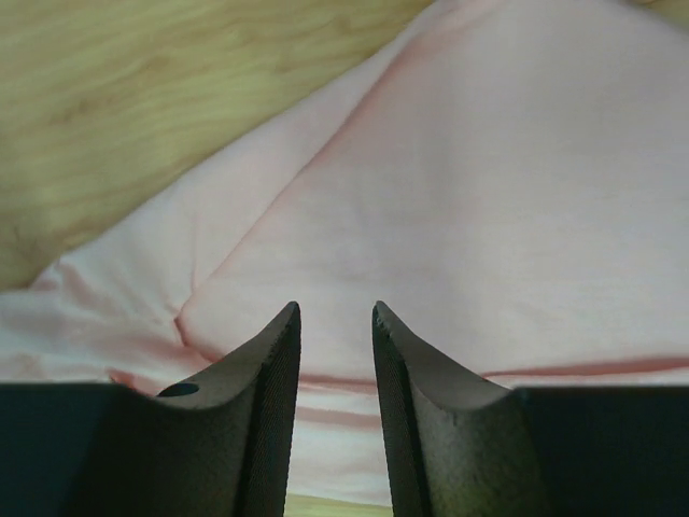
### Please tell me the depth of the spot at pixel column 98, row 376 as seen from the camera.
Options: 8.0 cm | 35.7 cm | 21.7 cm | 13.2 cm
35.7 cm

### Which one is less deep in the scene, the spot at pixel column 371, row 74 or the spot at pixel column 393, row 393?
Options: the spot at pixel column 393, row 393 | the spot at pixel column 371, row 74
the spot at pixel column 393, row 393

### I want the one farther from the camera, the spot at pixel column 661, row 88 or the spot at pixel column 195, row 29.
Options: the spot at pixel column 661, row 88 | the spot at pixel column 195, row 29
the spot at pixel column 195, row 29

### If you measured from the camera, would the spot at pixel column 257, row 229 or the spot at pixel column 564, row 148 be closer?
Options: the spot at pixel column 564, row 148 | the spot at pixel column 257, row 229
the spot at pixel column 564, row 148

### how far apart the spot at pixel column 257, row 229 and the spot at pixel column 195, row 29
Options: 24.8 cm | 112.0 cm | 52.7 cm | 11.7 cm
11.7 cm

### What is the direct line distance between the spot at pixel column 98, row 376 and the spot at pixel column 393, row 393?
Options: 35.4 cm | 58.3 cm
35.4 cm

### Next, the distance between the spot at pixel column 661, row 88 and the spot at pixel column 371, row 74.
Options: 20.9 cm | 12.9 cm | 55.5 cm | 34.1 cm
12.9 cm

